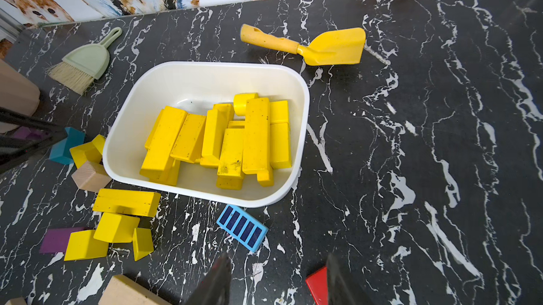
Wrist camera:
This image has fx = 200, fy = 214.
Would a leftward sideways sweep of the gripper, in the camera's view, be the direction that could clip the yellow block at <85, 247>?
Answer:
yes
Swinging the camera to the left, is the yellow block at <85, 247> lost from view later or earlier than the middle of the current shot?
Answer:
later
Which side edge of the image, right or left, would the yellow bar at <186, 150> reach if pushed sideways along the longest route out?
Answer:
right
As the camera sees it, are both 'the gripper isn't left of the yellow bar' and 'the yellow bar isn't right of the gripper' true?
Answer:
yes
